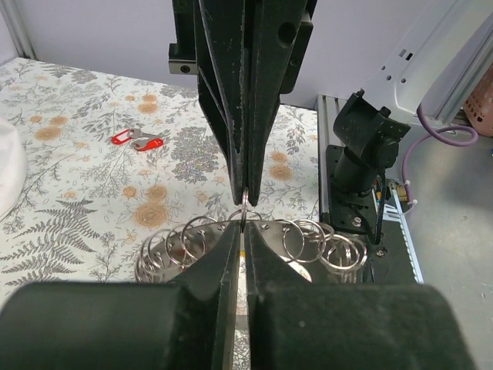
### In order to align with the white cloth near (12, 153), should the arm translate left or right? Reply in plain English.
In this image, the white cloth sits on the gripper's left.

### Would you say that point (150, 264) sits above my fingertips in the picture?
No.

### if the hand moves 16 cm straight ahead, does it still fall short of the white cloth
Yes

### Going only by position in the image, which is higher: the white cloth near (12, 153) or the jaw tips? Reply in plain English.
The white cloth near (12, 153) is higher in the image.

